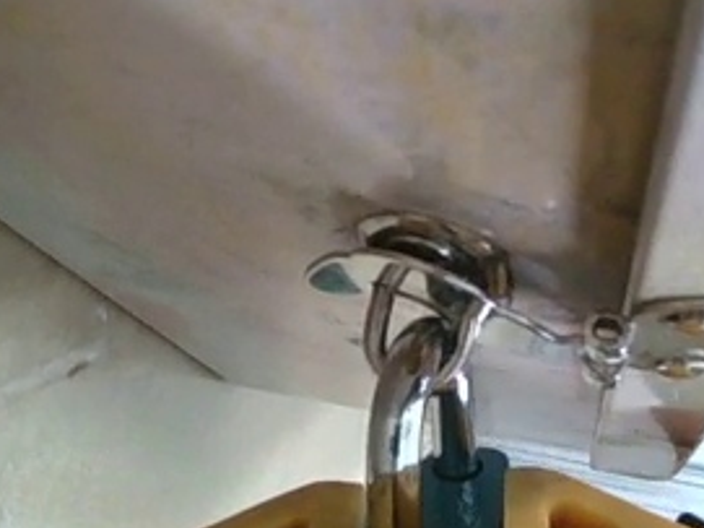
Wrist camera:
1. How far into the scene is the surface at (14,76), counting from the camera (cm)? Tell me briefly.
The camera is separated from the surface at (14,76) by 7.7 centimetres.
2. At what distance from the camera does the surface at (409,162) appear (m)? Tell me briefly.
The depth of the surface at (409,162) is 0.074 metres.
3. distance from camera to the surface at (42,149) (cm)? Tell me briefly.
Looking through the camera, the surface at (42,149) is about 9.1 centimetres away.
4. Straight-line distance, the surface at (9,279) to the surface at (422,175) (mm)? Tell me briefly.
From the surface at (9,279) to the surface at (422,175) it is 68 millimetres.
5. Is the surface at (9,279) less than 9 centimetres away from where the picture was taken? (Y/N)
N
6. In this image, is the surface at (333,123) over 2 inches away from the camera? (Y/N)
Y
